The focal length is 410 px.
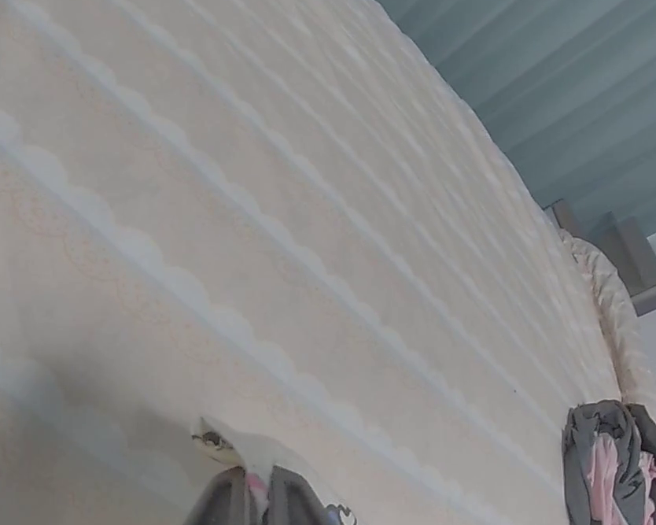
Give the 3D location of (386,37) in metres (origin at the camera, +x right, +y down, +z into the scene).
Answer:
(0.124, -0.433, 0.739)

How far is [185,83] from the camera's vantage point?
25.0cm

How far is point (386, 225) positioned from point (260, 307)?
0.590 feet

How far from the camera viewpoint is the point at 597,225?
1.617 metres

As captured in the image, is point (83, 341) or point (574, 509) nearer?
point (83, 341)

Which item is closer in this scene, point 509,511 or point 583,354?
point 509,511

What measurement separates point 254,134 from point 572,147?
1.409 m

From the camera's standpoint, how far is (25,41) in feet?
0.554

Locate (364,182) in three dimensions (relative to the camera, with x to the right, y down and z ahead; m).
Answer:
(0.034, -0.072, 0.368)

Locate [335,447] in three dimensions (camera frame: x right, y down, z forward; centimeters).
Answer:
(0.6, 9.8, 20.8)

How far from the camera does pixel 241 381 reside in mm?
184

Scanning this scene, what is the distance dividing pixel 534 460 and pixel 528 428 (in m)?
0.034

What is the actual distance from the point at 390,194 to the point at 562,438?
0.400 m

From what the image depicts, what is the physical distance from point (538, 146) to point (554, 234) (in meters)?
0.410

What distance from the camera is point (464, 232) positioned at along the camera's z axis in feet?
1.675

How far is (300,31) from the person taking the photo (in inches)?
17.23

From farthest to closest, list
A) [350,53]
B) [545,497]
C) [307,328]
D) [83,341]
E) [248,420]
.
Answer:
[350,53]
[545,497]
[307,328]
[248,420]
[83,341]

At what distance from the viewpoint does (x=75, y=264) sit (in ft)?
0.483

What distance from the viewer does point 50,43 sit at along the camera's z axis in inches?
7.13

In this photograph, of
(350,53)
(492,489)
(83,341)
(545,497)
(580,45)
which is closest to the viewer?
(83,341)

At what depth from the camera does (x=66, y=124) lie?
0.170 meters

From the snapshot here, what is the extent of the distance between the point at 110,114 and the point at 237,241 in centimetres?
10.0
